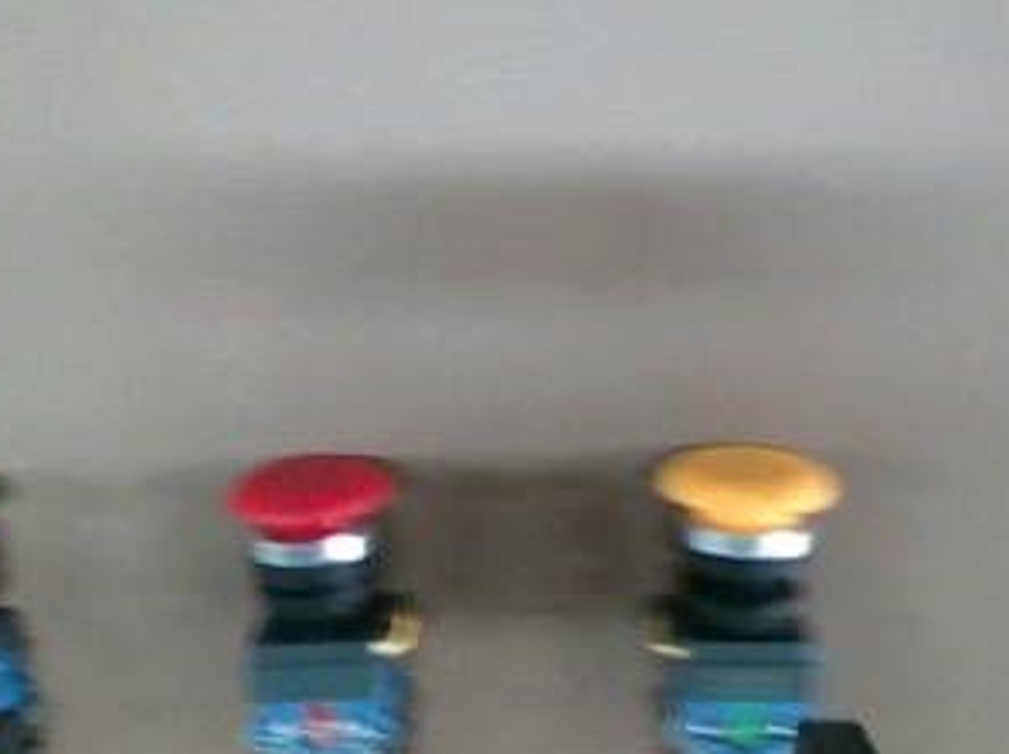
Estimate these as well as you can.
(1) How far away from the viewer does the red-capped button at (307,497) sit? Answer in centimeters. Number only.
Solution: 31.3
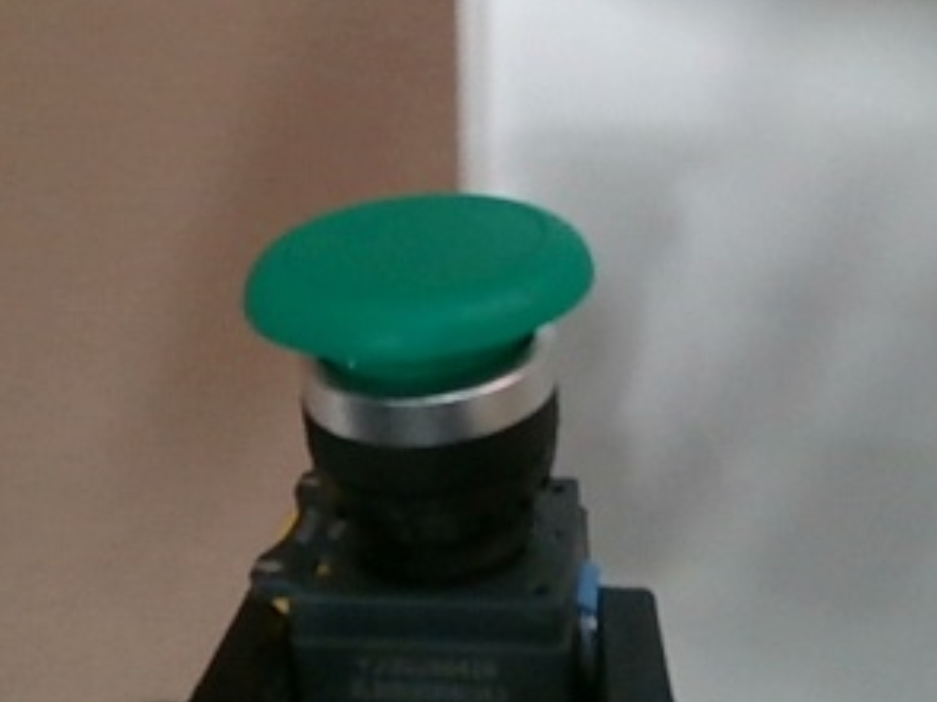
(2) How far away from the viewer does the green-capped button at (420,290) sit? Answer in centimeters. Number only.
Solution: 13.2
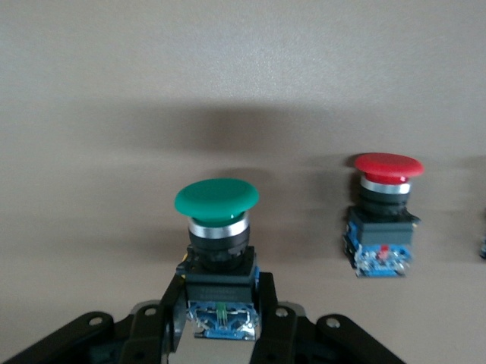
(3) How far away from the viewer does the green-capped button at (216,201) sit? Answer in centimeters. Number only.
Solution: 12.9
